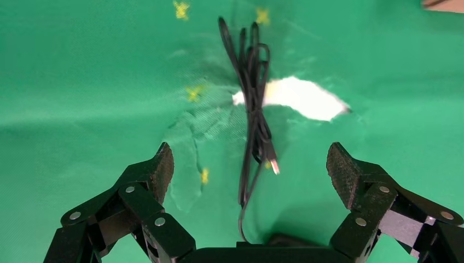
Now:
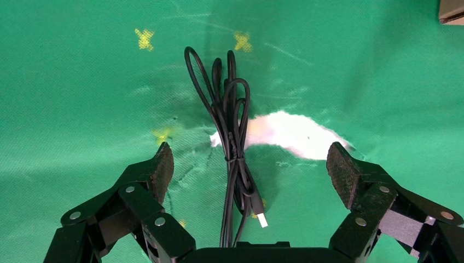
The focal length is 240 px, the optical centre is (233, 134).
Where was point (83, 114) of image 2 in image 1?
[127, 72]
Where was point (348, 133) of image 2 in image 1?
[346, 97]
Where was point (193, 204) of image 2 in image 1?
[216, 153]
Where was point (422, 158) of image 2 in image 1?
[406, 121]
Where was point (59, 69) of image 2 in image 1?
[109, 32]
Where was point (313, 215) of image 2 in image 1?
[316, 167]
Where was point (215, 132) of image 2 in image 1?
[238, 91]
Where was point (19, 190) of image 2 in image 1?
[68, 136]
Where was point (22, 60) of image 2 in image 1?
[78, 23]
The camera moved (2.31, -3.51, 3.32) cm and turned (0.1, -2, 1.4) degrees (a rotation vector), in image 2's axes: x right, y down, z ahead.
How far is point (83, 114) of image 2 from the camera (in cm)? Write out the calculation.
In image 1: (127, 72)
Lens distortion: small
With the camera's turn undone = (127, 72) rotated by (-0.1, 2, -1.4) degrees = (135, 76)
Parallax in x = 135 - 83 = 52 px
Pixels from centre = 135 - 233 = -98 px
Depth = (focal length × move right - pixels from centre × move ahead) / parallax = (240 × 2.31 - (-98) × 3.32) / 52 = (554.4 - (-325.36)) / 52 = 879.76 / 52 = 16.9 cm
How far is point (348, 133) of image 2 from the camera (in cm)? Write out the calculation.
In image 1: (346, 97)
Lens distortion: small
With the camera's turn undone = (346, 97) rotated by (-0.1, 2, -1.4) degrees = (355, 94)
Parallax in y = 94 - 133 = -39 px
Pixels from centre = 94 - 134 = -40 px
Depth = (focal length × move down - pixels from centre × move ahead) / parallax = (240 × (-3.51) - (-40) × 3.32) / (-39) = (-842.4 - (-132.8)) / (-39) = -709.6 / (-39) = 18.2 cm
